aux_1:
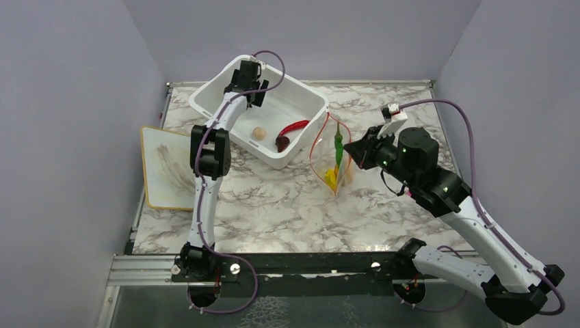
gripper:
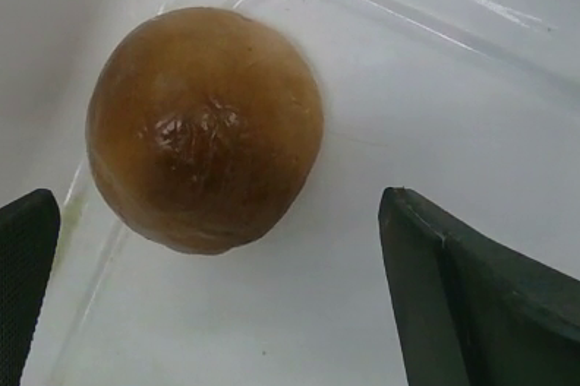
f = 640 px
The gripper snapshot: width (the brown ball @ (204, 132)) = 6.9cm
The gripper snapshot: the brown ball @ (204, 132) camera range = 17.5cm
